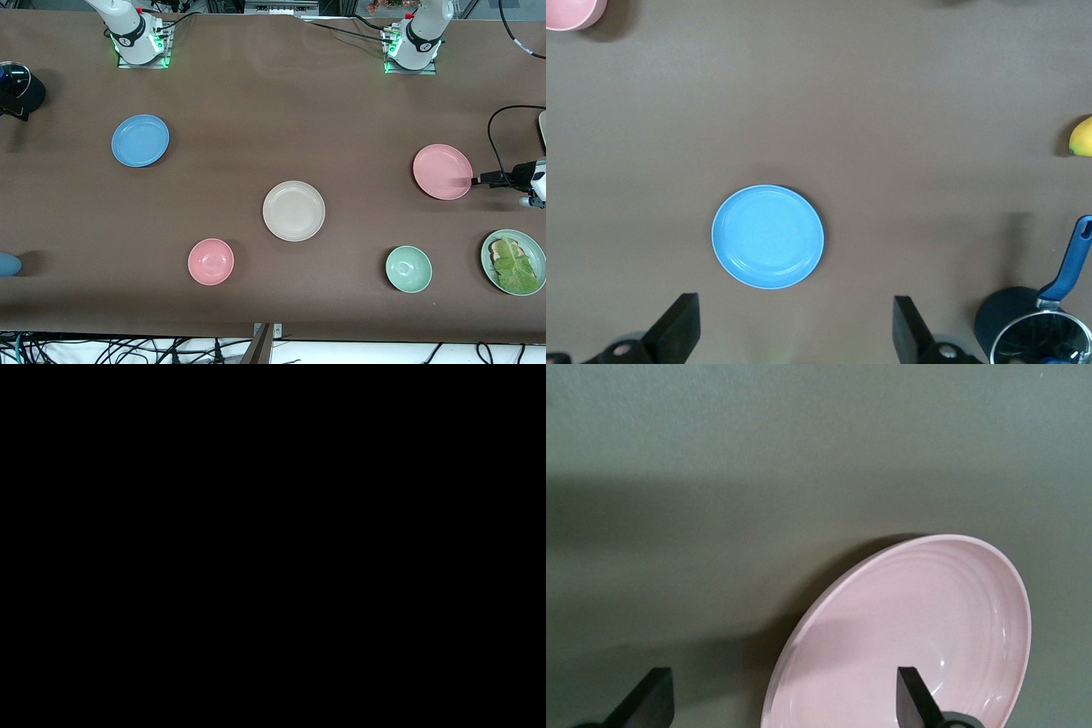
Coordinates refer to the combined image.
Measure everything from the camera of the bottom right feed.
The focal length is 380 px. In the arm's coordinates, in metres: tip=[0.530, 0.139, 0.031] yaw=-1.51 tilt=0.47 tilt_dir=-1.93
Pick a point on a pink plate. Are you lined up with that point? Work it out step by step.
Pink plate: at (915, 627)
Spot straight below the gripper: (758, 633)
Gap right in the image: about 0.102 m
Gap up in the image: about -0.021 m
Image right, in the arm's axes = (cos(yaw), sin(yaw)) = (cos(-1.51), sin(-1.51)) = (0.061, -0.998)
Image up, in the arm's axes = (-sin(yaw), cos(yaw)) = (0.998, 0.061)
Move = gap right * image right + gap up * image up = 0.102 * (0.061, -0.998) + (-0.021) * (0.998, 0.061) = (-0.015, -0.103) m
Target = tip + move = (0.530, 0.139) + (-0.015, -0.103) = (0.515, 0.036) m
Distance to move = sqrt((-0.015)^2 + (-0.103)^2) = 0.104 m
Lined up (within 0.02 m)? 0.104 >= 0.02, so no
